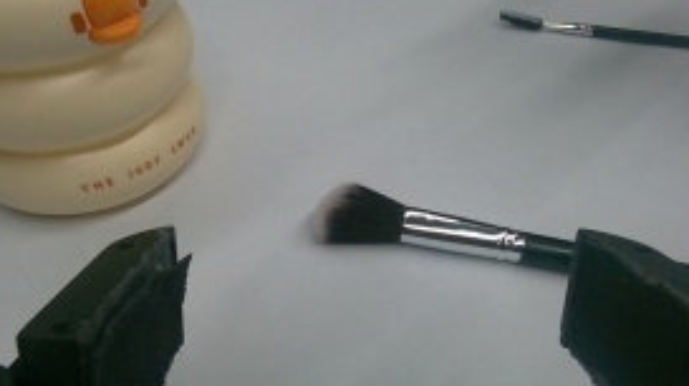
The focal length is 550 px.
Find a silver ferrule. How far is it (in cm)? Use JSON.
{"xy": [442, 233], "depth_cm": 21.6}
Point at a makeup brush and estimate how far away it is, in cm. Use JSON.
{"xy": [359, 218], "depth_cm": 21.4}
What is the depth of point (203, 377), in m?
0.181
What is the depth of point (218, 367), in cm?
18.4
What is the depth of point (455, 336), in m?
0.194
